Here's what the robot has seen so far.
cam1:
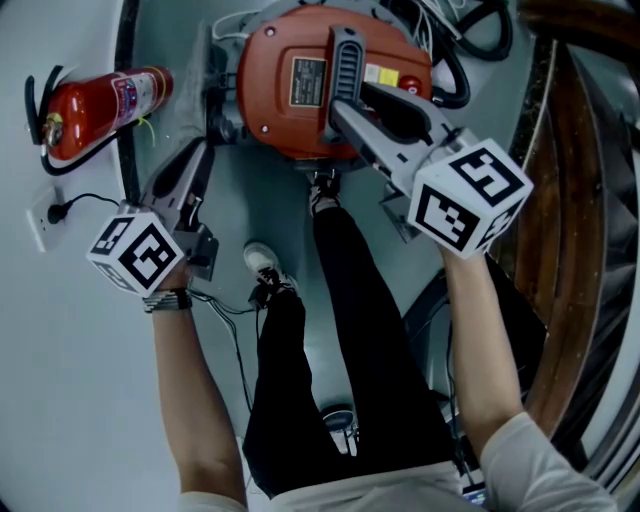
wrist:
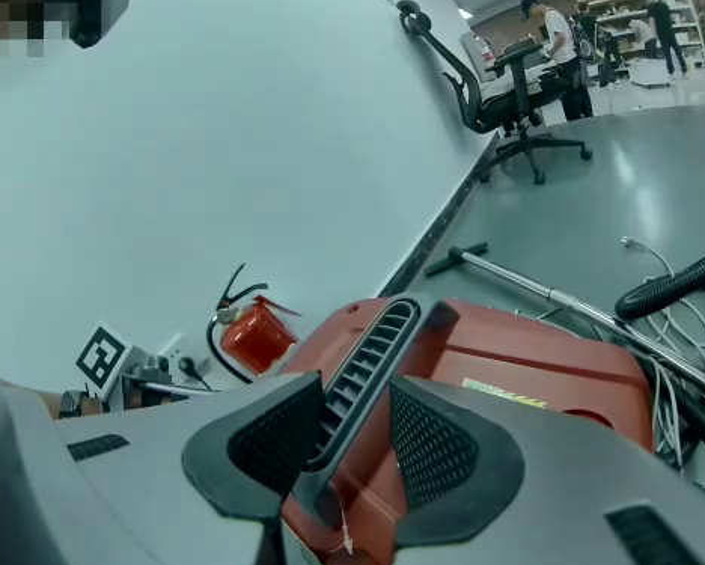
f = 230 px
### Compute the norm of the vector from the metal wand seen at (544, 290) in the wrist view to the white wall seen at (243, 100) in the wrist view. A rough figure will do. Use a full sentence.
In the real scene, the metal wand seen at (544, 290) in the wrist view and the white wall seen at (243, 100) in the wrist view are separated by 0.91 m, point to point.

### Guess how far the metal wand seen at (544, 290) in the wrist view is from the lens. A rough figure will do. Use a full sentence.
Looking through the camera, the metal wand seen at (544, 290) in the wrist view is about 0.46 m away.

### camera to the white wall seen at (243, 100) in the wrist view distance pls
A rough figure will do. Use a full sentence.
The image puts the white wall seen at (243, 100) in the wrist view at a depth of 0.46 m.

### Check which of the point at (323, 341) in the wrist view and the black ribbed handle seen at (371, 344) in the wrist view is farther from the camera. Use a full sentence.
In terms of distance to the camera, between the point at (323, 341) in the wrist view and the black ribbed handle seen at (371, 344) in the wrist view the larger belongs to the point at (323, 341) in the wrist view.

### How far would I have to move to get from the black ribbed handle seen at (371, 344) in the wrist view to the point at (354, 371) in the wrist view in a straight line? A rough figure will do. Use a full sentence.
The Euclidean distance from the black ribbed handle seen at (371, 344) in the wrist view to the point at (354, 371) in the wrist view measures 0.02 m.

